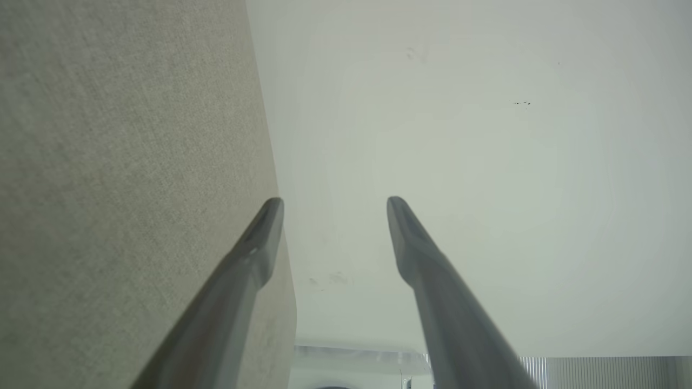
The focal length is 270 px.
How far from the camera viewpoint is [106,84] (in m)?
0.13

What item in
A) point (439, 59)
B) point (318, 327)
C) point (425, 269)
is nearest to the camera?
point (425, 269)

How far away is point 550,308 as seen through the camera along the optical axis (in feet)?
3.25

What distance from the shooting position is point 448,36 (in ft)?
1.63

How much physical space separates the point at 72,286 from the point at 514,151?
2.482 feet

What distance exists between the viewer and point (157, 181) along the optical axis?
6.67 inches

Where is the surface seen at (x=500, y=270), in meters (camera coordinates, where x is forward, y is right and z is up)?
(0.875, 0.532, -0.285)

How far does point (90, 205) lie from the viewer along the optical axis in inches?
5.00

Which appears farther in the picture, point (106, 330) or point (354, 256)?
point (354, 256)

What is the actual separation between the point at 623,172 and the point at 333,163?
749 millimetres

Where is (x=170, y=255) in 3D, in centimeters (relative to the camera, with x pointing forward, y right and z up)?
(18.3, -12.1, -4.9)

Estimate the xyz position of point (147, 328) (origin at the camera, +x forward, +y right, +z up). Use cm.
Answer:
(16.6, -12.7, -9.3)

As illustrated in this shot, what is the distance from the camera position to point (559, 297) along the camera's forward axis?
950 millimetres

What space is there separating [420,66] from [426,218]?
0.41m

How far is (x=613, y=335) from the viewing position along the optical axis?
103.1 cm

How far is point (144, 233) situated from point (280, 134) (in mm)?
485

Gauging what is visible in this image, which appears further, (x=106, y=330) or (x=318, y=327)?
(x=318, y=327)

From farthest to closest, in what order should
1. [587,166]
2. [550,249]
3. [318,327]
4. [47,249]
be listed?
[318,327], [550,249], [587,166], [47,249]

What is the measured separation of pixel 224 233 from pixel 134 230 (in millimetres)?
104

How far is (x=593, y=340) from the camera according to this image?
3.450ft

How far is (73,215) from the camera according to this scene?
0.12 metres

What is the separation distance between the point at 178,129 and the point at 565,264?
1126 millimetres

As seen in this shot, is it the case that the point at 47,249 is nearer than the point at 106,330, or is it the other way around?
the point at 47,249
